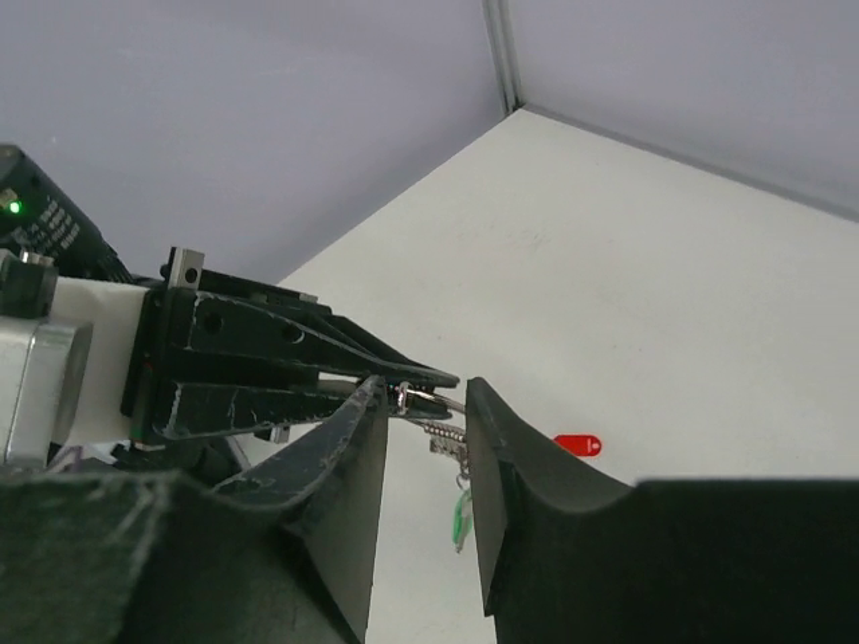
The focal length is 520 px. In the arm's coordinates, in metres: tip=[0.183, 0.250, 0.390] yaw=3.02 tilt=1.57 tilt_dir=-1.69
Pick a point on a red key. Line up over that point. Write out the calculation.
Red key: pixel (580, 443)
Where the gripper would land: (560, 627)
Error right in the image ≈ 0.044 m
Error up in the image ≈ 0.161 m
Image right, in the arm's axes = (cos(yaw), sin(yaw)) = (cos(3.02), sin(3.02)) = (-0.993, 0.121)
Image up, in the arm's axes = (-sin(yaw), cos(yaw)) = (-0.121, -0.993)
Move = error right · image right + error up · image up = 0.044 · (-0.993, 0.121) + 0.161 · (-0.121, -0.993) = (-0.063, -0.155) m
Target = tip + move = (0.183, 0.250) + (-0.063, -0.155) = (0.120, 0.095) m
Length of the move = √((-0.063)² + (-0.155)²) = 0.167 m
Lined up already (within 0.02 m)? 0.167 ≥ 0.02, so no
